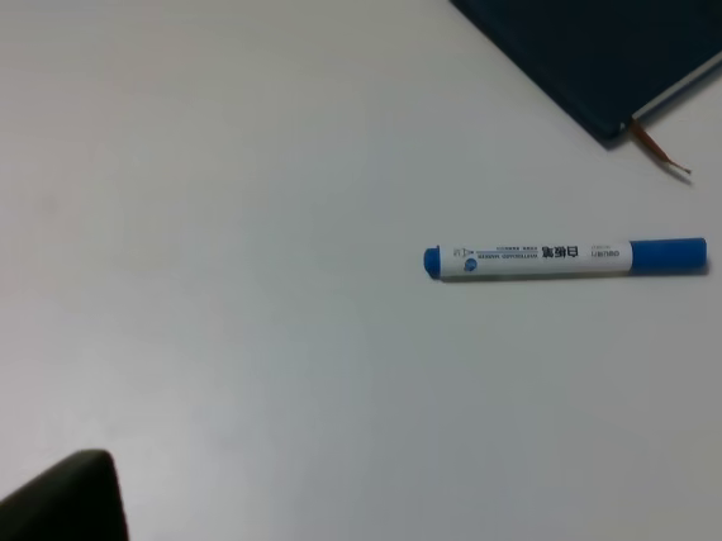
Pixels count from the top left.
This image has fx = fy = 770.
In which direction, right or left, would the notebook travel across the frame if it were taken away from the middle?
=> right
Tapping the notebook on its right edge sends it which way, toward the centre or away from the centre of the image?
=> toward the centre
